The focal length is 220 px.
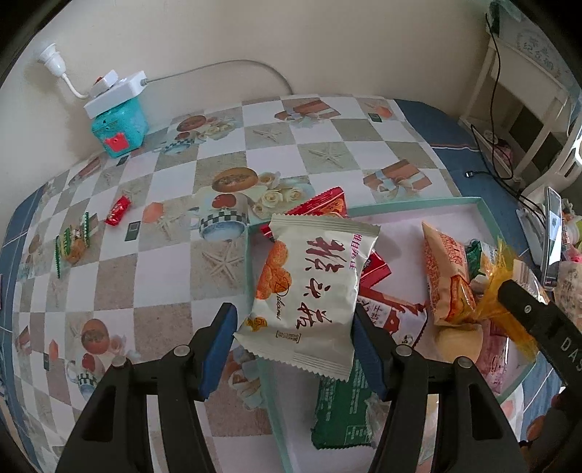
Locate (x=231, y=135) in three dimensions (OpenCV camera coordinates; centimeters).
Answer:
(-8.4, -16.6, 28.6)

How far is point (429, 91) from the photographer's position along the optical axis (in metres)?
0.343

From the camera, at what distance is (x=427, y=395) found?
4.8cm

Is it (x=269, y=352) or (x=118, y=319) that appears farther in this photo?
(x=118, y=319)

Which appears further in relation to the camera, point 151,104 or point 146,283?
point 151,104

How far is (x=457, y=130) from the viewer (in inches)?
13.16

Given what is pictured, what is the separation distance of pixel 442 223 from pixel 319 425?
24.1 cm

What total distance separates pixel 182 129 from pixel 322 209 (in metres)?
0.297

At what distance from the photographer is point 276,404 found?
14.5 centimetres

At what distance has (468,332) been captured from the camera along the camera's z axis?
0.135 metres

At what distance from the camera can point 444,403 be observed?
0.051 metres

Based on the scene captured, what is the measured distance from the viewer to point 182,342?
0.166m

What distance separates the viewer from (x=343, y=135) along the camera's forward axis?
0.285 meters

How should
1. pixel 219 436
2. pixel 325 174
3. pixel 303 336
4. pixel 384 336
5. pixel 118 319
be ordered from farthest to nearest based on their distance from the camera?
pixel 325 174 → pixel 118 319 → pixel 219 436 → pixel 303 336 → pixel 384 336

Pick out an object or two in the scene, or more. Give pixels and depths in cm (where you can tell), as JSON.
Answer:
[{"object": "green-edged snack", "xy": [73, 244]}, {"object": "white power strip", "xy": [118, 95]}, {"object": "orange packet", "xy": [447, 277], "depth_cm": 15.7}, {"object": "white rack", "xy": [531, 68]}, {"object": "teal-edged tray", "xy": [418, 204], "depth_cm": 20.3}, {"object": "green packet", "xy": [342, 411], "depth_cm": 12.0}]

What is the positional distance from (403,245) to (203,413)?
24.4 centimetres

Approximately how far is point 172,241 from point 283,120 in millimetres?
237

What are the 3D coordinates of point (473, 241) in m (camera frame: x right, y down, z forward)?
(0.206, -0.009, 0.189)
